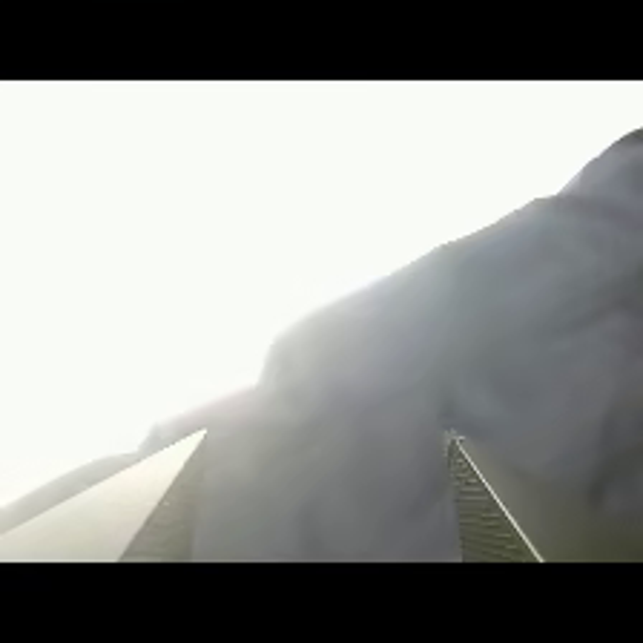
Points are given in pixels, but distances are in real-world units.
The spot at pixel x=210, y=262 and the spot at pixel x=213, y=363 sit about 3.9 centimetres from each other.
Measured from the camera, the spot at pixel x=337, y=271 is 28.1 centimetres away.
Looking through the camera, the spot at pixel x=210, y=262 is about 26.5 centimetres away.
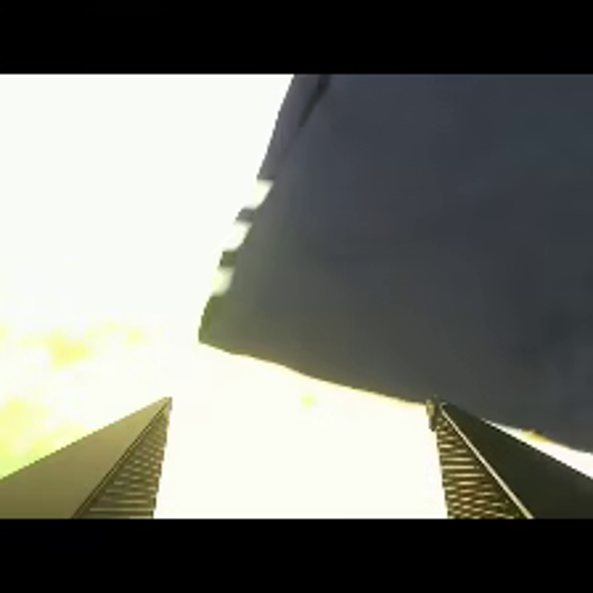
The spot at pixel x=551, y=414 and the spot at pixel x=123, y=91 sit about 27.5 centimetres from each other.
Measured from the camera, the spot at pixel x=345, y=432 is 31.0 centimetres away.
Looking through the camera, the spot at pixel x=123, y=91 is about 25.8 centimetres away.
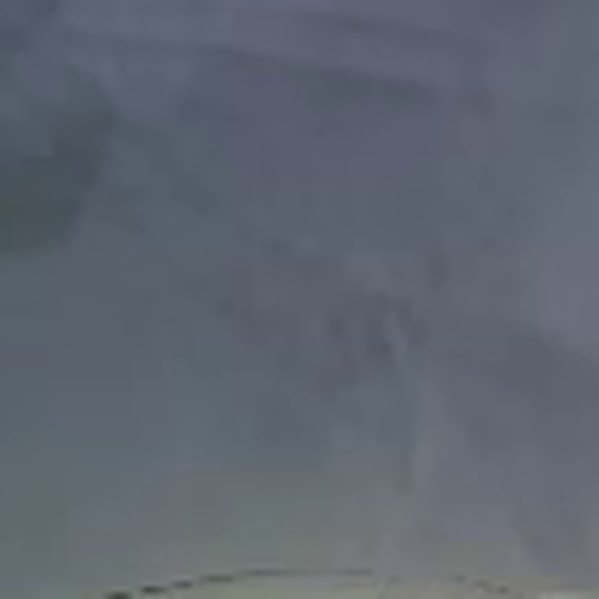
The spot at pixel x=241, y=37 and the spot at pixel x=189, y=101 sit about 2.0 centimetres from each other.
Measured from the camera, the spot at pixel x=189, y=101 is 32.0 centimetres away.
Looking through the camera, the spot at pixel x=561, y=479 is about 34.4 centimetres away.
